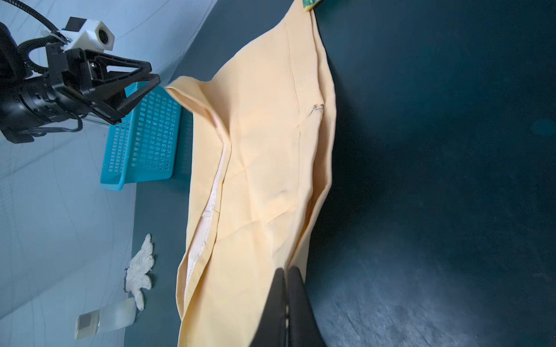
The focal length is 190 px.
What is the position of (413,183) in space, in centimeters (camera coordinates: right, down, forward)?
(9.8, 1.2, 15.0)

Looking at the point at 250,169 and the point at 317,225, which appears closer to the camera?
the point at 317,225

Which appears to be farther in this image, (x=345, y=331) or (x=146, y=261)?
(x=146, y=261)

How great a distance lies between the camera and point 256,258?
23.5 cm

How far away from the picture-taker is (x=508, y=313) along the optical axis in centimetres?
11.2

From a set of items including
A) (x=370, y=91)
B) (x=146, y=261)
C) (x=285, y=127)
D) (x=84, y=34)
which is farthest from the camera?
(x=146, y=261)

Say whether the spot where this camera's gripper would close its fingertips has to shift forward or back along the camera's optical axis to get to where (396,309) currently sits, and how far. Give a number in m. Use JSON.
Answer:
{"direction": "forward", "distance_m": 0.053}

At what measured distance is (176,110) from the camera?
49.6 cm

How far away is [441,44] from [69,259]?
93.2cm

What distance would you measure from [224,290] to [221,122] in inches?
9.31

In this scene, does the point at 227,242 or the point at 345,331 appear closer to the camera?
the point at 345,331

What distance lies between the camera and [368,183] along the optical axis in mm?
171

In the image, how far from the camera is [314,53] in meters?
0.224

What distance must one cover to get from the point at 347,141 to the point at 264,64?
178mm

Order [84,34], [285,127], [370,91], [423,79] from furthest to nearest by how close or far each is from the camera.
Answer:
[84,34] → [285,127] → [370,91] → [423,79]

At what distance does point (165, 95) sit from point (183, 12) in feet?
0.682

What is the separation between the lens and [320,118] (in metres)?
0.190

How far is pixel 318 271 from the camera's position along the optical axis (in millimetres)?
193

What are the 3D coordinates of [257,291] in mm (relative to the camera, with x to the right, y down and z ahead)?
(-33, 135, 226)

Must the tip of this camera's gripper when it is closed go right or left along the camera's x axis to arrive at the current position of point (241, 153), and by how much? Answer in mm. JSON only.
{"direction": "left", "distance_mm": 65}

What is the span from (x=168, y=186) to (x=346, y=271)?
0.482 metres

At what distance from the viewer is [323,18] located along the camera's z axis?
225 mm

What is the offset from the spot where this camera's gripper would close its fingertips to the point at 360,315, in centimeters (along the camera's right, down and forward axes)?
(6.3, 6.5, 6.8)

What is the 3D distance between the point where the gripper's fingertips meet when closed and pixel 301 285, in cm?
1.7

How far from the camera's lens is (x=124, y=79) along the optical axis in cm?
29.2

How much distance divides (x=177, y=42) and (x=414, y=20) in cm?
60.8

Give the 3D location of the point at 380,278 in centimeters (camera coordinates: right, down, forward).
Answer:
(7.5, 8.4, 15.7)
